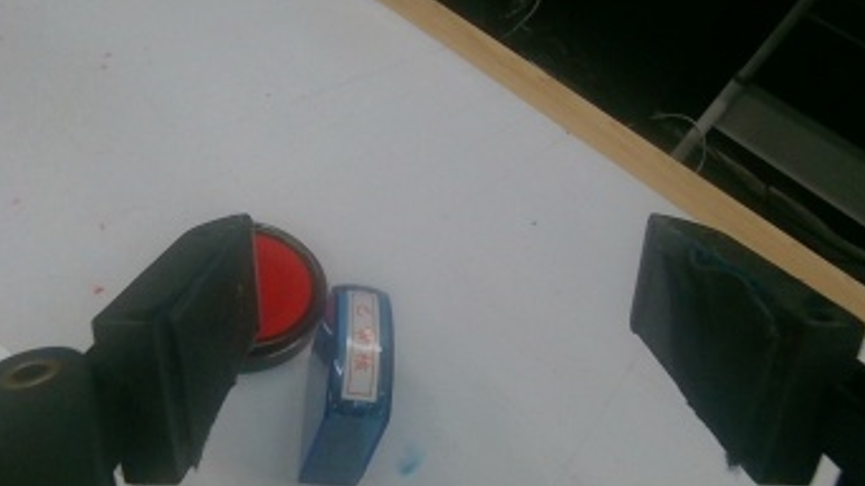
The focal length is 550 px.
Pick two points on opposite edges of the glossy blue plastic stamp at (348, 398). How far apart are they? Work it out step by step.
Actual size ≈ 6.9 cm
Edge pixels: (341, 485), (359, 286)
Apparent size = sqrt((359 - 341)^2 + (485 - 286)^2) = 200 px
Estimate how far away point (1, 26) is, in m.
0.309
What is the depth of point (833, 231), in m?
1.418
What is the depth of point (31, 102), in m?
0.277
